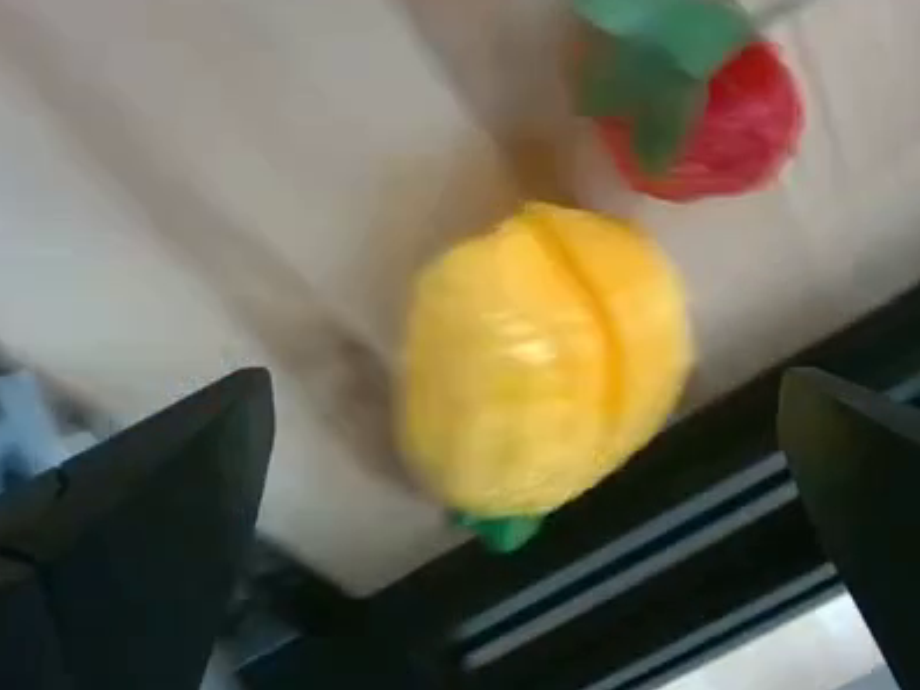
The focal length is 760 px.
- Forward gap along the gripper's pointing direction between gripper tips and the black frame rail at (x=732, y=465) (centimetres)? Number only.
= 5.0
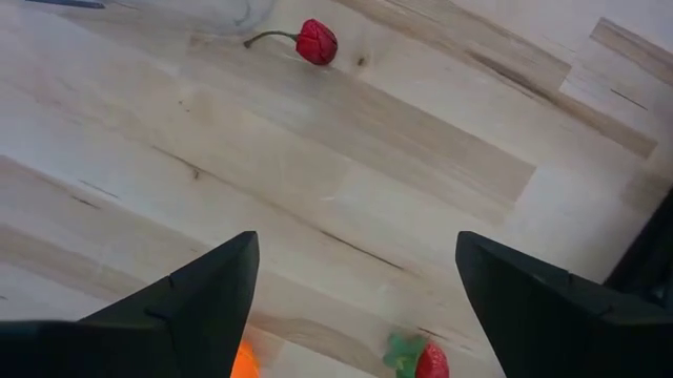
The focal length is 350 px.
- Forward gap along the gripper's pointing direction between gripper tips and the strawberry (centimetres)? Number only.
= 6.4
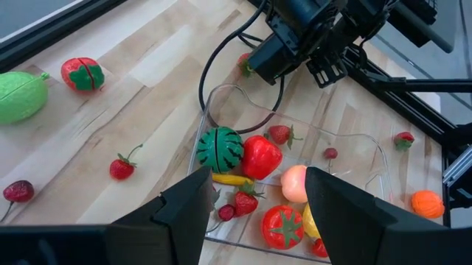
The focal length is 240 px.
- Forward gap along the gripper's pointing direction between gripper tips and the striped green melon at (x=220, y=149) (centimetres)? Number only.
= 16.8
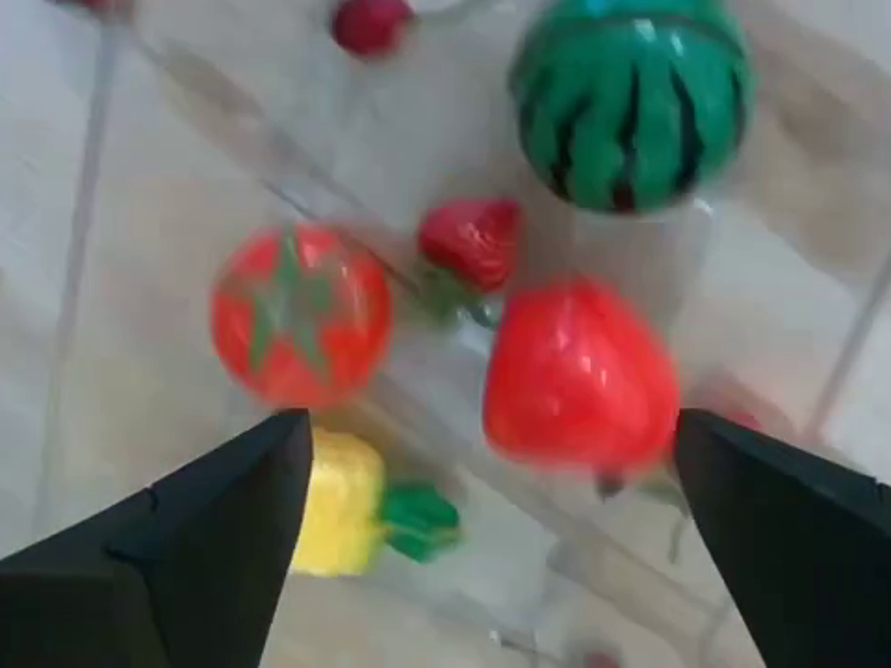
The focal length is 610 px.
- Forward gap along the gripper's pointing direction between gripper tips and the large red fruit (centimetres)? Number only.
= 4.7
